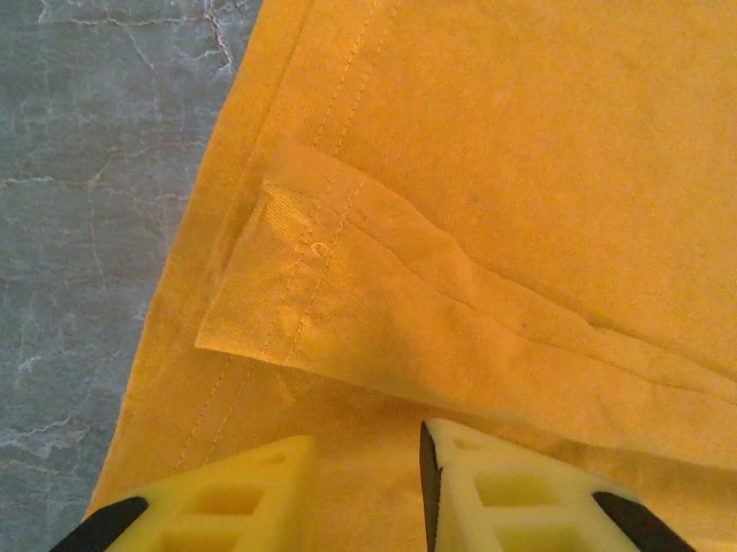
Camera distance of pixel (290,150) in centimeters? No need to be exact.
12 cm
Camera distance of pixel (726,216) in centimeters? No need to be exact.
14 cm
Camera distance of pixel (493,139) in centimeters? No need to be exact.
13 cm
Camera distance of pixel (328,84) in centimeters? No need to be exact.
13 cm
Camera distance of pixel (434,120) in centimeters? No need to be exact.
13 cm
Camera distance of pixel (582,161) in centimeters? No need to be exact.
13 cm
